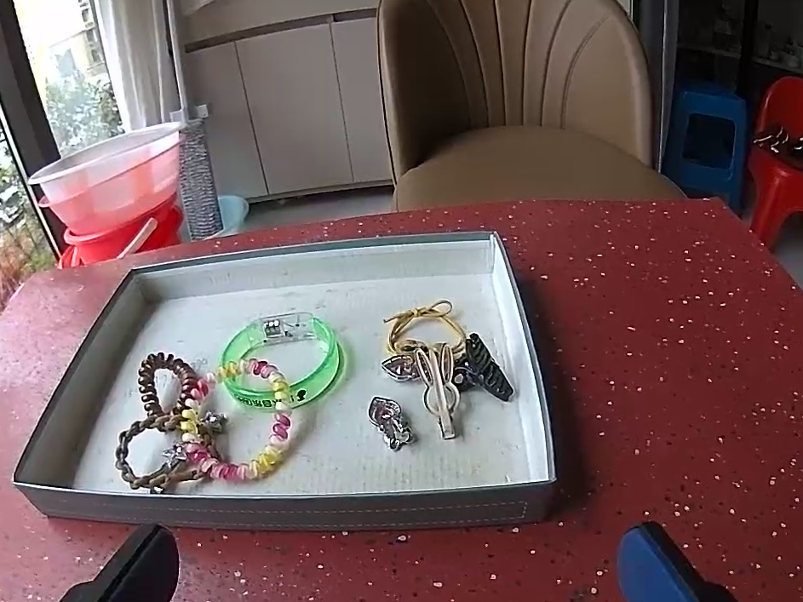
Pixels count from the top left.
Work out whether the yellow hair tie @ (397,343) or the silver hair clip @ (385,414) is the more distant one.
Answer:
the yellow hair tie
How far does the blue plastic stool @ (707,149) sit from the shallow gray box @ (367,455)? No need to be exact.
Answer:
175 cm
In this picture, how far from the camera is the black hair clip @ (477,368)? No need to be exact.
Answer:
29 cm
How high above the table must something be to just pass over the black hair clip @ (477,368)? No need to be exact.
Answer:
2 cm
